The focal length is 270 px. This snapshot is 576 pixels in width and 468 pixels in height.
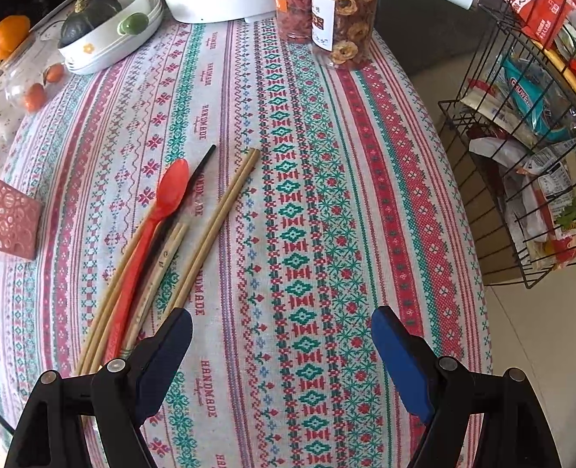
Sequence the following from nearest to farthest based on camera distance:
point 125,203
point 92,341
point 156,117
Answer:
point 92,341 < point 125,203 < point 156,117

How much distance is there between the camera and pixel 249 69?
23.1 centimetres

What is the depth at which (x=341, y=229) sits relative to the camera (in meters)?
0.177

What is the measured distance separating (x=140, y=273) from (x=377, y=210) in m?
0.178

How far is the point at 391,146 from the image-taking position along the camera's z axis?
0.194 metres

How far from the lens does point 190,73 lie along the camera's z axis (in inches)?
9.34

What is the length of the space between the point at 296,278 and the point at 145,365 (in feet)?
0.367

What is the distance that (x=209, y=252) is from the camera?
178 millimetres

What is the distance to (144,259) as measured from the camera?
0.572 feet

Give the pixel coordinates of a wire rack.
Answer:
[541,151]

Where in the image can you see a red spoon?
(151,229)

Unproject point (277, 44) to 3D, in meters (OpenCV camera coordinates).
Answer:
(-0.010, -0.212, 0.244)

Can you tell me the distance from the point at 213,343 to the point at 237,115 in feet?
0.600

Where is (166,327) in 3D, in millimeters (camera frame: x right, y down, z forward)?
(-49, 37, 95)

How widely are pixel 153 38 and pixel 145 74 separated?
3.89 inches

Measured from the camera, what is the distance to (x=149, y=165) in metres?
0.205

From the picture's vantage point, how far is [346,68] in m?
0.226

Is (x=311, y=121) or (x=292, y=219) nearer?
(x=292, y=219)
